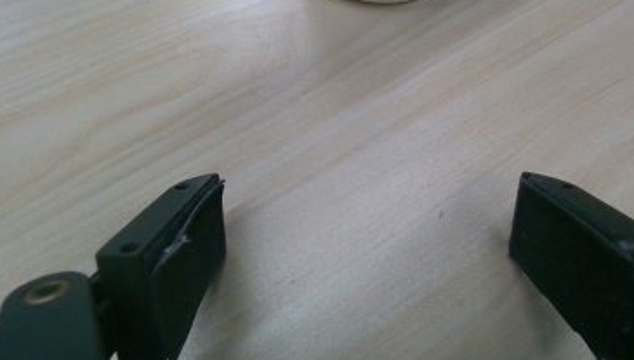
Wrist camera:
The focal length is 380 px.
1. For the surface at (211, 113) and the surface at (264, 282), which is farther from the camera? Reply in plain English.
The surface at (211, 113) is the more distant one.
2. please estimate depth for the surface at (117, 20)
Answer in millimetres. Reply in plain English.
It's roughly 142mm from the lens.
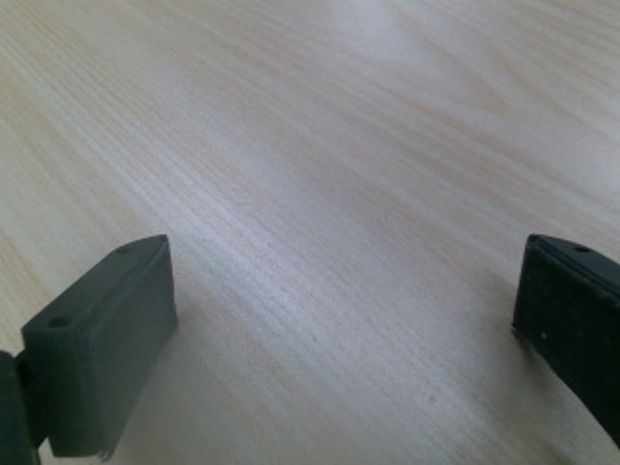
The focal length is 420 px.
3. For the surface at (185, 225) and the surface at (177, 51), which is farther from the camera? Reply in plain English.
The surface at (177, 51) is the more distant one.
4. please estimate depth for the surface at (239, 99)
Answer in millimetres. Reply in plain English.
It's roughly 140mm from the lens.
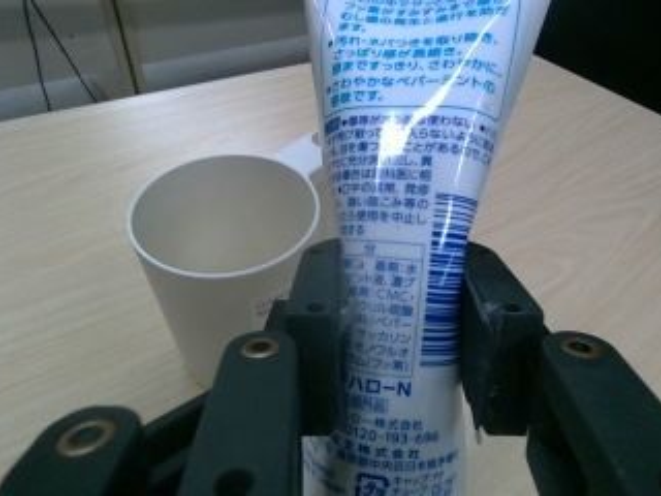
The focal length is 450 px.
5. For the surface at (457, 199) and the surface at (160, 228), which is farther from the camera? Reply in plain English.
The surface at (160, 228) is the more distant one.
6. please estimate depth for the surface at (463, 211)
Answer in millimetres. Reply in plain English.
It's roughly 84mm from the lens.
